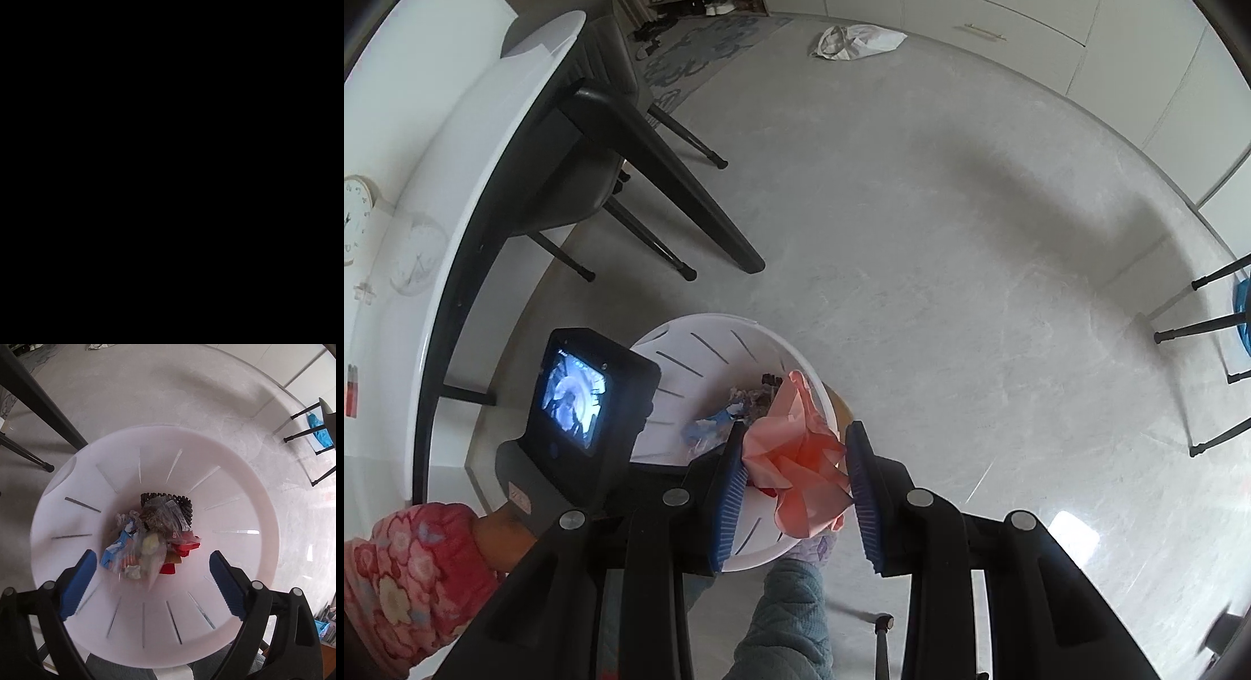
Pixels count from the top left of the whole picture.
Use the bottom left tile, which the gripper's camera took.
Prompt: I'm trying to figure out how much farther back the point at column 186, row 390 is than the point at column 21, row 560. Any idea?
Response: 19.8 cm

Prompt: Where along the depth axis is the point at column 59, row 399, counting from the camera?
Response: 58.6 cm

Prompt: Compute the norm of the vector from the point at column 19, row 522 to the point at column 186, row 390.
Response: 113.8 cm

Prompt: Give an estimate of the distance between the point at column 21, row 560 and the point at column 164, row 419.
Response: 101.6 cm

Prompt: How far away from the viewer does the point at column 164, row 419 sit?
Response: 68.0 cm

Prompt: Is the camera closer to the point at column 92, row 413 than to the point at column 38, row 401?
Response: no

